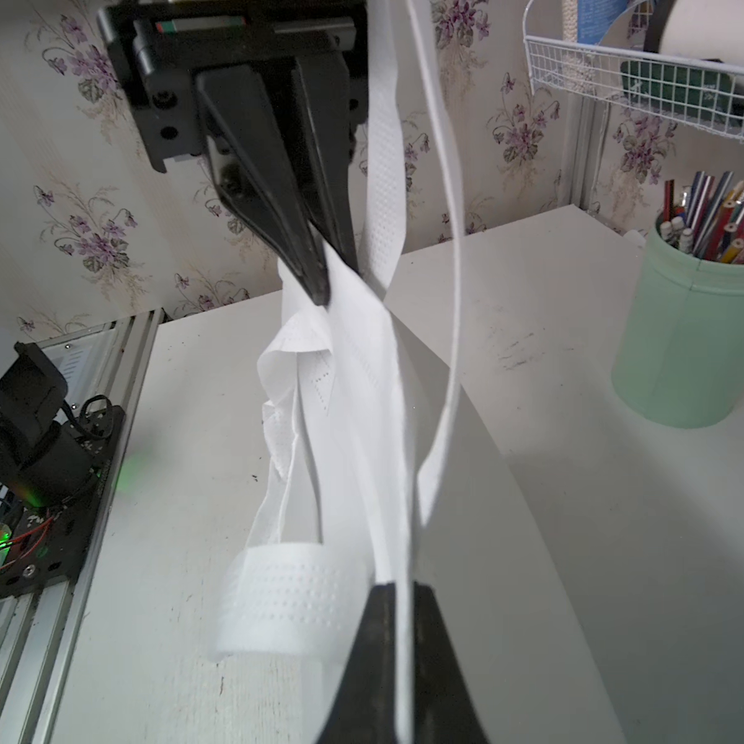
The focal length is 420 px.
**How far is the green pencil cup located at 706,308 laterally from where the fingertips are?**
Right by 22.7cm.

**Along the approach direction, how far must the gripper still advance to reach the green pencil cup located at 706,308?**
23.2cm.

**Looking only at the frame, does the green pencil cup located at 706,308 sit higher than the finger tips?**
Yes.

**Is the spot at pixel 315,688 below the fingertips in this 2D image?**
Yes.

